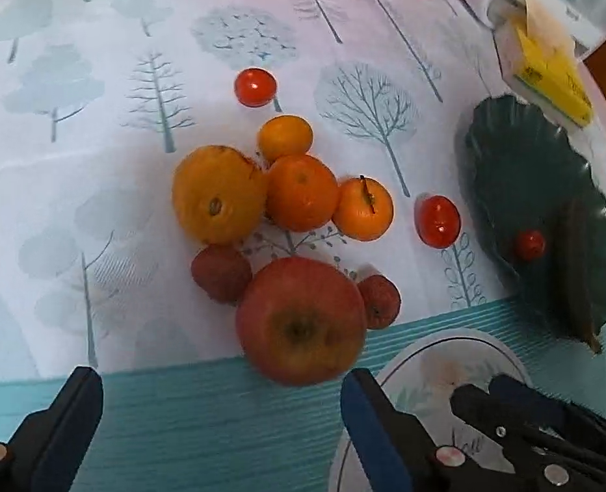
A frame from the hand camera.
Which is closest to the camera between the point at (346, 69) and the point at (440, 213)?
The point at (440, 213)
Camera distance of the point at (253, 43) in m?
0.298 m
Need depth of the point at (152, 38) from the camera. Answer in m.
0.271 m
Which would the camera see as farther away: the point at (282, 427) or the point at (179, 114)?
The point at (179, 114)
Could you estimate how far the point at (27, 242) is from the camera in m?
0.194 m
What's the length of the vector from the point at (27, 242) to the point at (179, 114) in m?
0.132 m
The point at (253, 43) and the point at (282, 427): distance in m?
0.283 m
